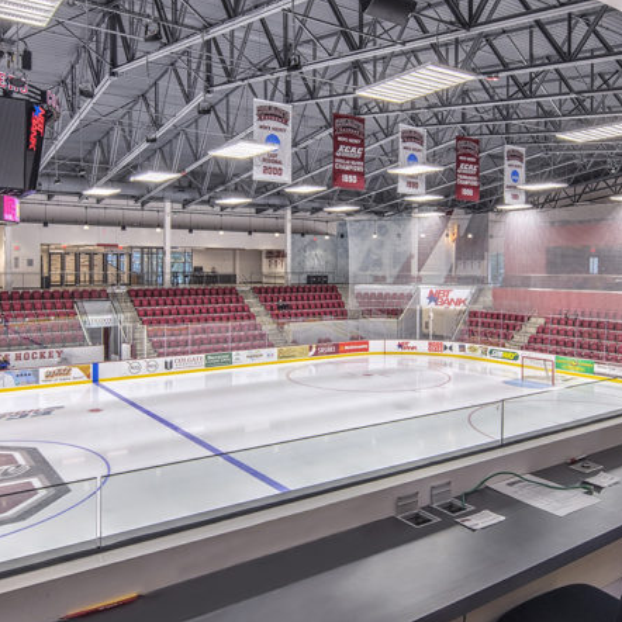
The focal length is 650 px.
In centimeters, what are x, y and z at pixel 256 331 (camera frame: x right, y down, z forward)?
(-156, 60, 1894)

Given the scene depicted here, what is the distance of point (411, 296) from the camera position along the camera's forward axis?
2295cm

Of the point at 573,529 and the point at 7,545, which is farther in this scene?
the point at 573,529

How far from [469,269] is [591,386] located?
2147 cm

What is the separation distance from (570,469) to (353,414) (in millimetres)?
9387

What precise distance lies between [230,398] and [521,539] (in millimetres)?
12183

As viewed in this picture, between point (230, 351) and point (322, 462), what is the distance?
1524cm

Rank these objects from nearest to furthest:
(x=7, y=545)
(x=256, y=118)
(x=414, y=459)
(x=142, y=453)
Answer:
(x=7, y=545)
(x=414, y=459)
(x=142, y=453)
(x=256, y=118)

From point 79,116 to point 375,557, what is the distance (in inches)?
607

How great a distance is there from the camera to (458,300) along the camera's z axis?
22.7 m

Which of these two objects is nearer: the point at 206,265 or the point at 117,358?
the point at 117,358

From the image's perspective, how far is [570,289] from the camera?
2058 centimetres

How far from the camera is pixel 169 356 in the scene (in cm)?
1734

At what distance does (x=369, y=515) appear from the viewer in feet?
9.19

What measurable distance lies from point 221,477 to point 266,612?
771 mm

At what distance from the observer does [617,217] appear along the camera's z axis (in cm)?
2489

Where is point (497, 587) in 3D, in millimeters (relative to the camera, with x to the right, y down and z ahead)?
(648, 960, 2209)

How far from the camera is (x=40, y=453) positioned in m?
9.95

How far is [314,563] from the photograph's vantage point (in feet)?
7.97

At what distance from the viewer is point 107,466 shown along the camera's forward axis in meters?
9.22

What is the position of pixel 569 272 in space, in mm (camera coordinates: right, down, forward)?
(10155, -1514, 25389)

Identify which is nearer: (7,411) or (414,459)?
(414,459)

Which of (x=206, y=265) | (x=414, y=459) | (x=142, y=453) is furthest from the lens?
(x=206, y=265)
